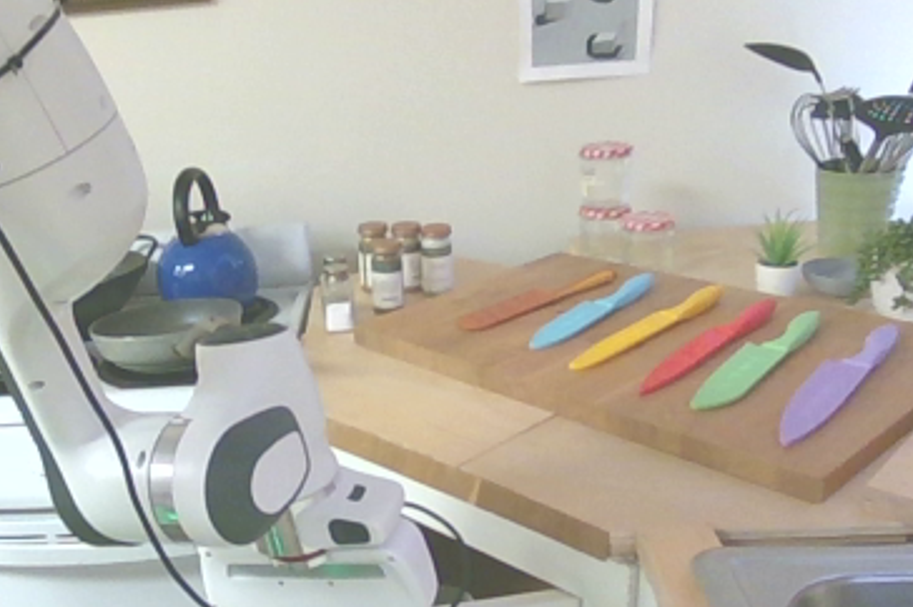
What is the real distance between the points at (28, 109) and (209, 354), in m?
0.247
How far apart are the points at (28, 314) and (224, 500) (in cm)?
17.1
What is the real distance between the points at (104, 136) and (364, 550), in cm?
37.6
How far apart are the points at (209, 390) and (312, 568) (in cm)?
19.5
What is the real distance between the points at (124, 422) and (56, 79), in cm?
26.9
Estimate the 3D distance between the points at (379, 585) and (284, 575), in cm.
8.2
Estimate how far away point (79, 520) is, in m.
0.714
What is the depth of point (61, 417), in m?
0.684
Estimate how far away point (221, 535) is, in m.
0.659
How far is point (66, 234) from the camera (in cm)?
53.9
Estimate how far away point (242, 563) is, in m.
0.826
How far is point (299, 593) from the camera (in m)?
0.816
